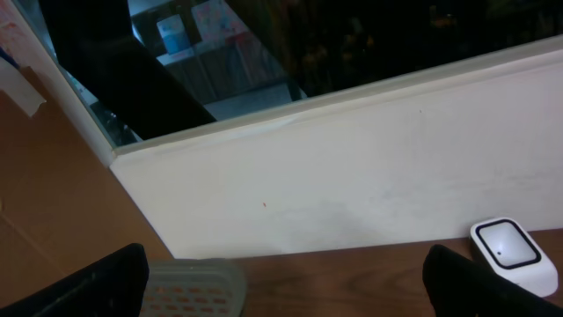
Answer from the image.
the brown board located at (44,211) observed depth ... 21.4 in
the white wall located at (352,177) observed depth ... 23.6 in
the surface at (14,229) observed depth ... 19.5 in
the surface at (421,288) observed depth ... 22.2 in
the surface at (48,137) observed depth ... 22.7 in
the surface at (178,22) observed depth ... 21.3 in
